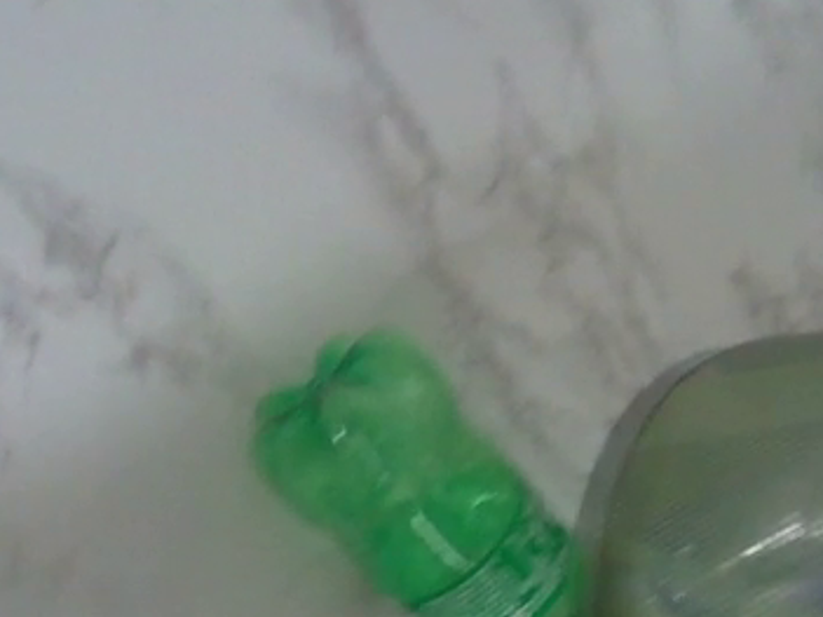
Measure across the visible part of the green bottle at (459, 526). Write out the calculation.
Actual size ≈ 5.4 cm
Edges: (391, 595), (515, 470)
Apparent size = √((515 − 391)² + (595 − 470)²) = 176 px
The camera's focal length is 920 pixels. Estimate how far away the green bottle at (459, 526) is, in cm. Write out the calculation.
Distance = focal length × actual size / apparent size = 920 × 5.4 / 176 = 28.2 cm
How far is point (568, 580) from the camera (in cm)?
29.8
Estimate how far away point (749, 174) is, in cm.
44.2
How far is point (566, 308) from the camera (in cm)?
37.4
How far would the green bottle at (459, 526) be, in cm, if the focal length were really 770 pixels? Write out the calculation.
Distance = focal length × actual size / apparent size = 770 × 5.4 / 176 = 23.6 cm
